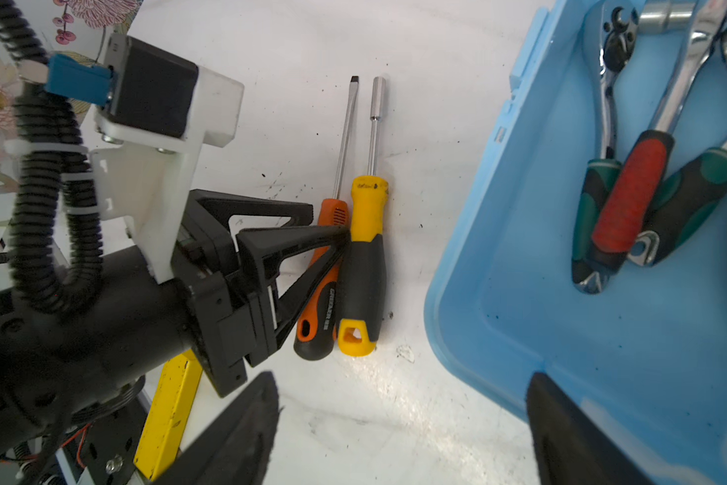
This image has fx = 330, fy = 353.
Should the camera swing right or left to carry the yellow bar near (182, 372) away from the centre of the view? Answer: right
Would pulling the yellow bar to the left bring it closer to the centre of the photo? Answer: no
